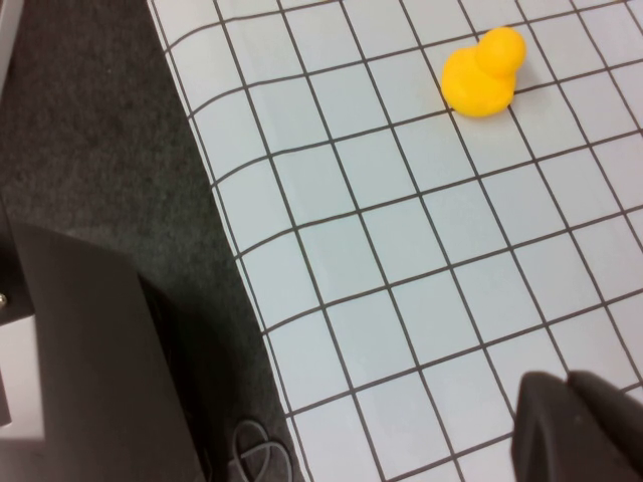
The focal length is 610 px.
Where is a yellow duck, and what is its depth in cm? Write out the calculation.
Pixel: (484, 74)
Opposite edges: (447, 60), (516, 80)
Apparent span = sqrt((516 - 447)^2 + (80 - 60)^2) = 72 px
True span: about 4.4 cm
Depth = focal length * true span / apparent span = 610 * 4.4 / 72 = 37.3 cm
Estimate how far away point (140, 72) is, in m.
1.29
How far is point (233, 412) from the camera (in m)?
1.12
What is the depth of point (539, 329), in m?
0.36
